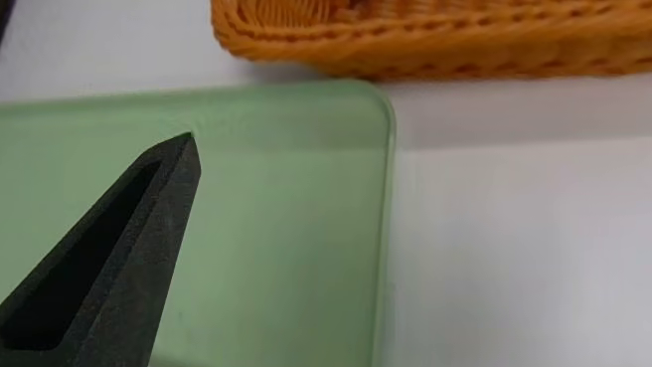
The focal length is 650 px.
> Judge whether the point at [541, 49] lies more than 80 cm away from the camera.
no
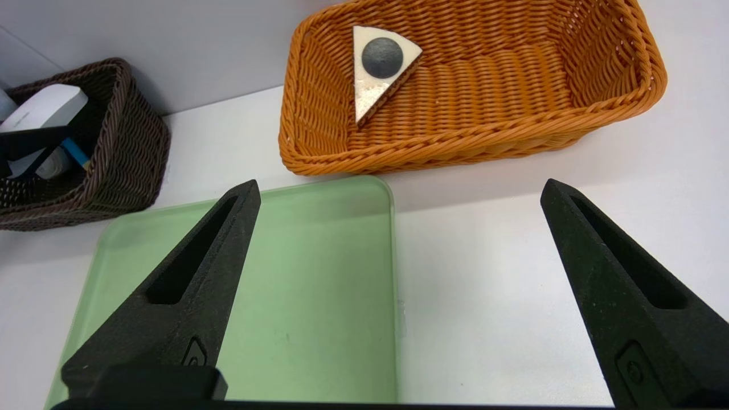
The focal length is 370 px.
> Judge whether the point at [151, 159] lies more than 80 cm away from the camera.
no
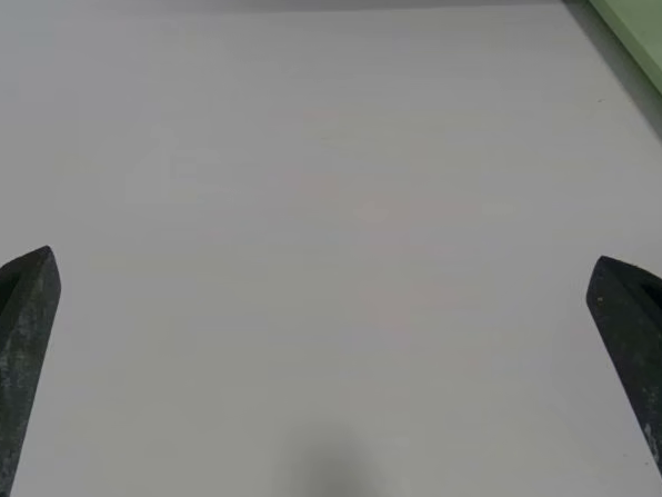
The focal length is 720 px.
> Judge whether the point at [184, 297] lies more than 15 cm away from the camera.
yes
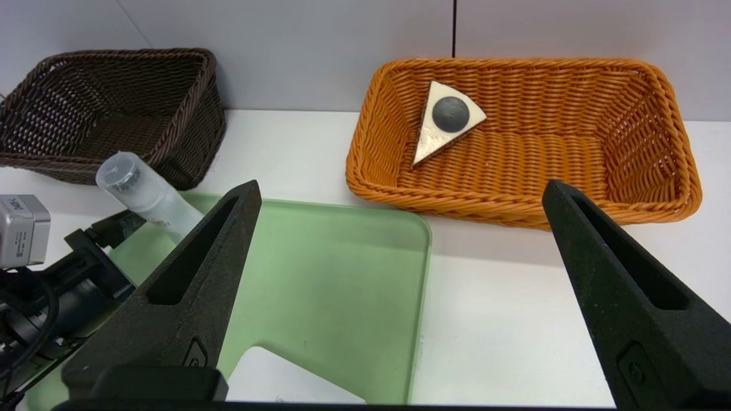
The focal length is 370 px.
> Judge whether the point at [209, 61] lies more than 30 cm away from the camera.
yes
